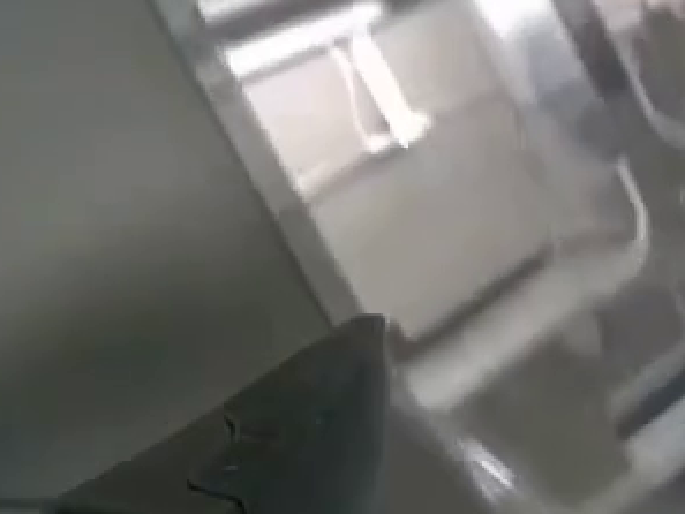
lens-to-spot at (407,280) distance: 28.9 centimetres
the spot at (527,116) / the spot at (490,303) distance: 7.9 centimetres
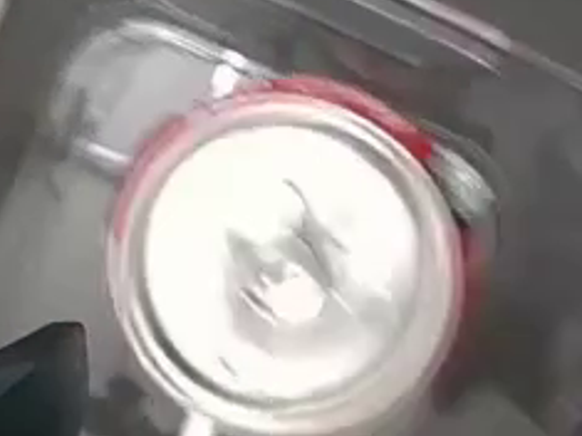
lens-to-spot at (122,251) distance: 12.9 centimetres
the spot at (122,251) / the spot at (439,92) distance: 14.7 centimetres
